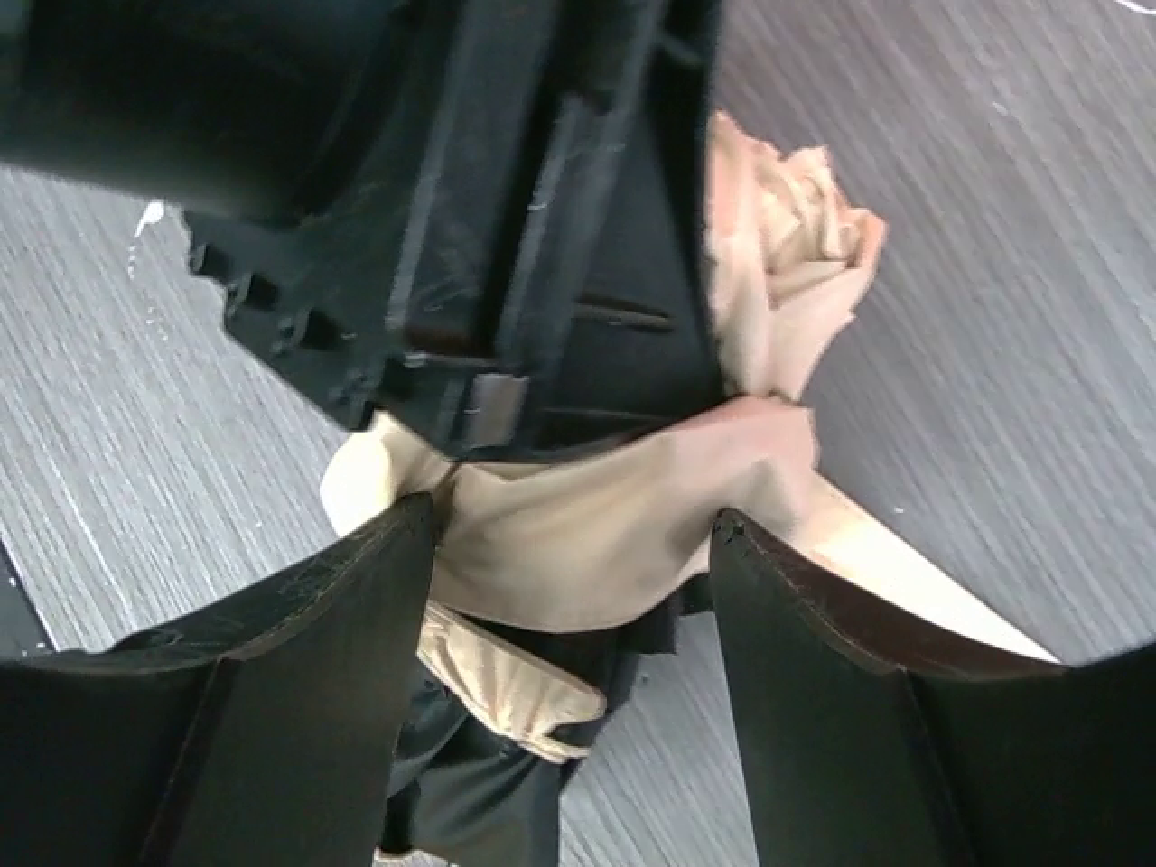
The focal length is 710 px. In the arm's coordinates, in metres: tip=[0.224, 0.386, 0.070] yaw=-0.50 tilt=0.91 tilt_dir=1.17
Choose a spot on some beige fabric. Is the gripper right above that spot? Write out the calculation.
Beige fabric: pixel (575, 546)
Going straight down, the gripper lands at: (567, 518)
Gap right in the image: about 0.003 m
Gap up in the image: about -0.004 m
Image right, in the arm's axes = (cos(yaw), sin(yaw)) = (cos(-0.50), sin(-0.50)) = (0.878, -0.479)
Image up, in the arm's axes = (-sin(yaw), cos(yaw)) = (0.479, 0.878)
Move = gap right * image right + gap up * image up = 0.003 * (0.878, -0.479) + (-0.004) * (0.479, 0.878) = (0.001, -0.005) m
New position = tip + move = (0.224, 0.386) + (0.001, -0.005) = (0.225, 0.381) m
Length of the move = sqrt(0.001^2 + (-0.005)^2) = 0.005 m
Lined up (within 0.02 m)? 0.005 < 0.02, so yes
